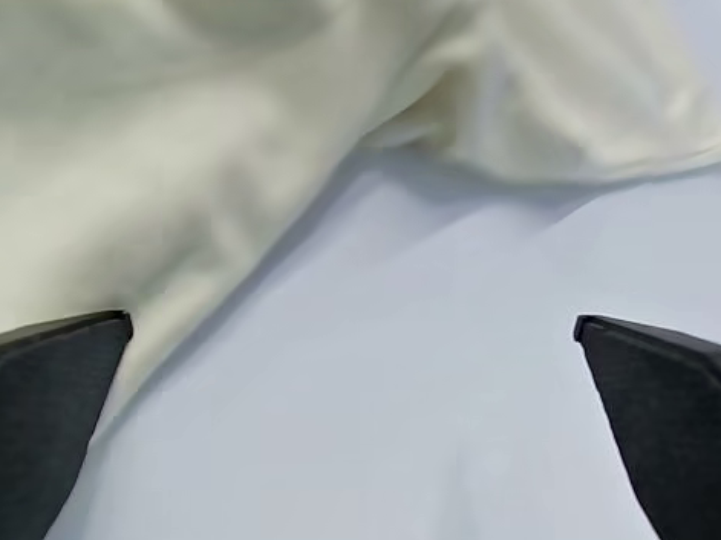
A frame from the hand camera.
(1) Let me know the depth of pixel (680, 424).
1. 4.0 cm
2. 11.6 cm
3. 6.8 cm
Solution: 3
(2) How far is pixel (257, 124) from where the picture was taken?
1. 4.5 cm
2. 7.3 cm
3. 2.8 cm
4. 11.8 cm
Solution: 4
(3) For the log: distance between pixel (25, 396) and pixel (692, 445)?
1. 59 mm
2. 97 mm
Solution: 2
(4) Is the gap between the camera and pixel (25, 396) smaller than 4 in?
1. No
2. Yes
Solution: 2
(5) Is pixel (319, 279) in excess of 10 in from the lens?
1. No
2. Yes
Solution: 1
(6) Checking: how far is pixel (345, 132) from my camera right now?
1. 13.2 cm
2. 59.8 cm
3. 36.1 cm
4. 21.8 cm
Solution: 1
